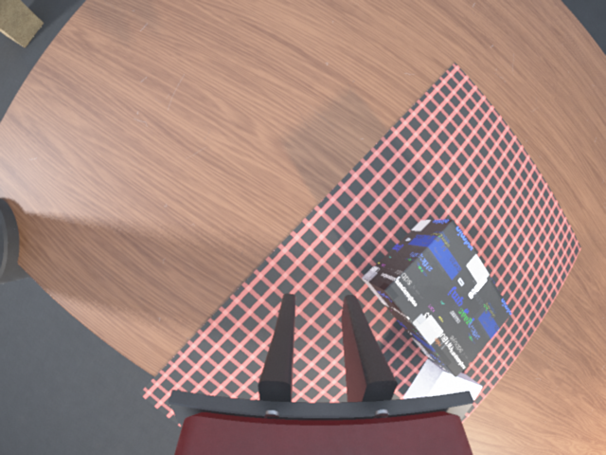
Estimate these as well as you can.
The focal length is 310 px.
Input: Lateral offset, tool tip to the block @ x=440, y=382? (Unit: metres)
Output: right by 0.111
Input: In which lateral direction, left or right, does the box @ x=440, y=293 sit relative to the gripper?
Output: right
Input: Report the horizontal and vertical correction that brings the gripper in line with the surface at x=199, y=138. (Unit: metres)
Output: left by 0.092; up by 0.061
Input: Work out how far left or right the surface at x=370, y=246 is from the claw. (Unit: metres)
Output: right by 0.047
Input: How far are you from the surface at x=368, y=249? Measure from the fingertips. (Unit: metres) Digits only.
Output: 0.115
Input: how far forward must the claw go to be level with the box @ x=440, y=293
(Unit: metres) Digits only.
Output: 0.048
